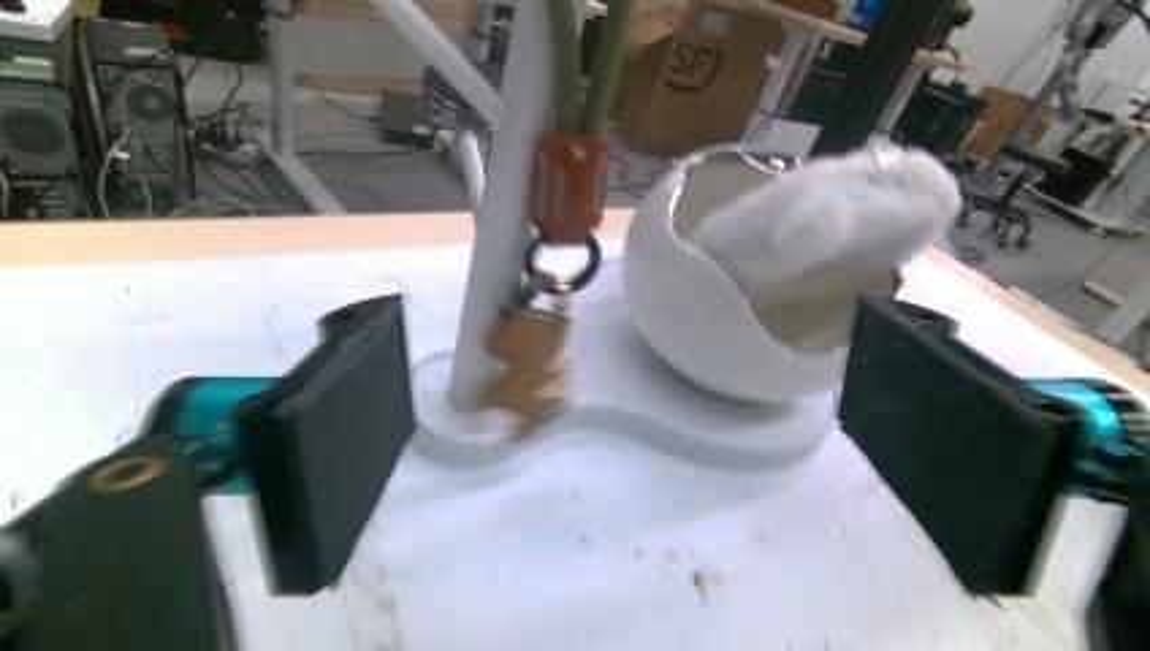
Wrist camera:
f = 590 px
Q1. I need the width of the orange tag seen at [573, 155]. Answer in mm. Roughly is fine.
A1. The width of the orange tag seen at [573, 155] is 21 mm.

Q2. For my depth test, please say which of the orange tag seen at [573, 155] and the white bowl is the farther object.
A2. Ranking the orange tag seen at [573, 155] and the white bowl by depth, the farther comes out as the white bowl.

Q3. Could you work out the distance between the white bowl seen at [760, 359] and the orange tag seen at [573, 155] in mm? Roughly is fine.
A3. The estimated distance from the orange tag seen at [573, 155] to the white bowl seen at [760, 359] is 130 mm.

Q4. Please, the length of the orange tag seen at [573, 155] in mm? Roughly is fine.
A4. A ruler laid along the orange tag seen at [573, 155] would read about 34 mm.

